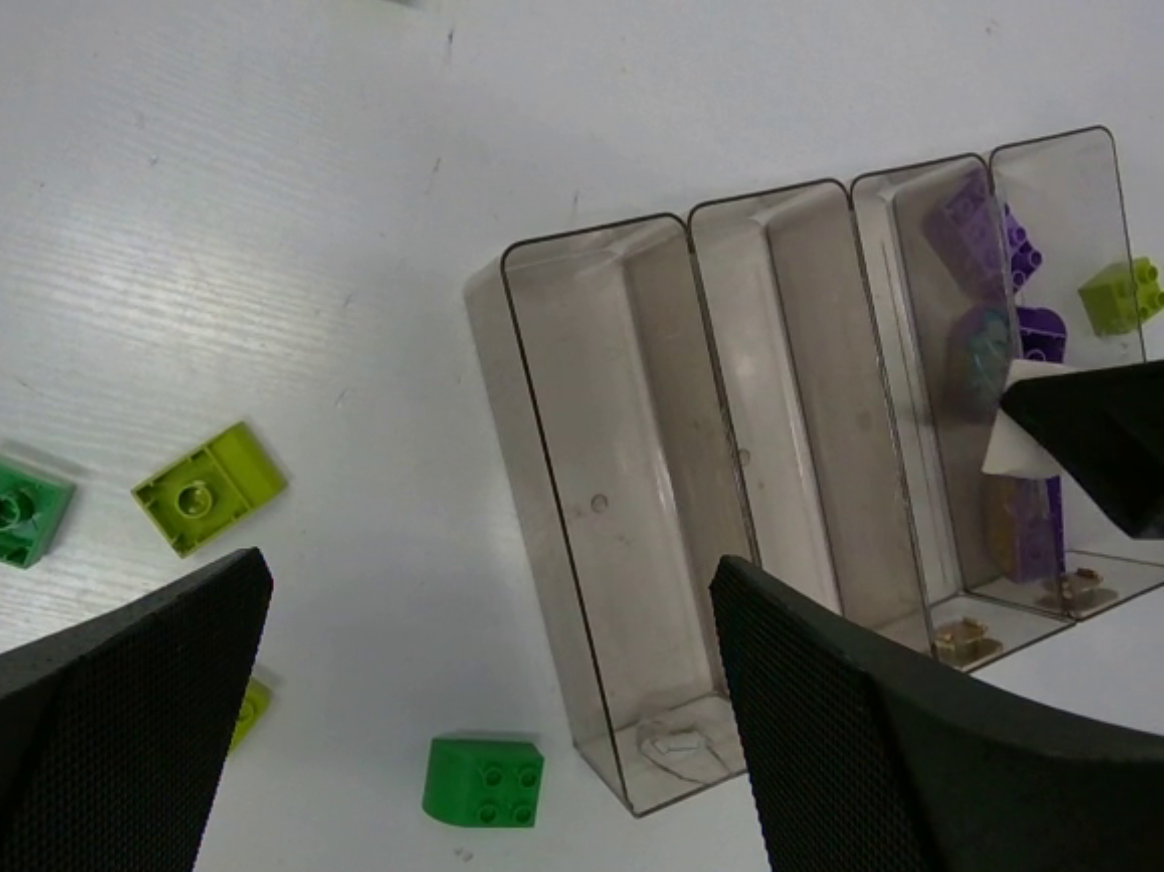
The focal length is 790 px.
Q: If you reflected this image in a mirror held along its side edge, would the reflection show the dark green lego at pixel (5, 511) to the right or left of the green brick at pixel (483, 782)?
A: right
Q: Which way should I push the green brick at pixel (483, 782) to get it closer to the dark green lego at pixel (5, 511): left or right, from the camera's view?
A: left
